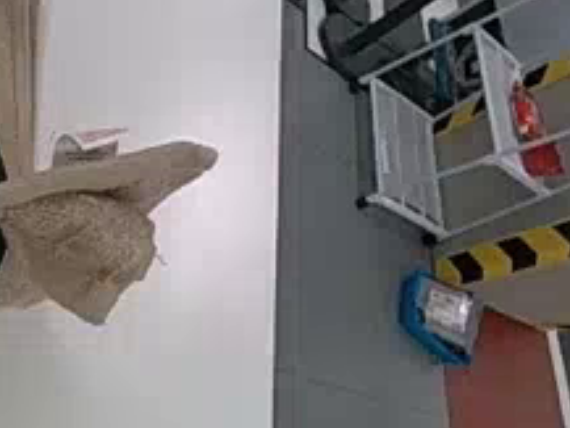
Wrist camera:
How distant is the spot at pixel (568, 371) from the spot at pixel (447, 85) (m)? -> 1.46
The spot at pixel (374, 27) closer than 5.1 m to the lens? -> yes
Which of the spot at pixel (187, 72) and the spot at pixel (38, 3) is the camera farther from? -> spot at pixel (187, 72)
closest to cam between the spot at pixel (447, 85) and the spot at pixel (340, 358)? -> spot at pixel (340, 358)
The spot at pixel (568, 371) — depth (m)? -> 2.86
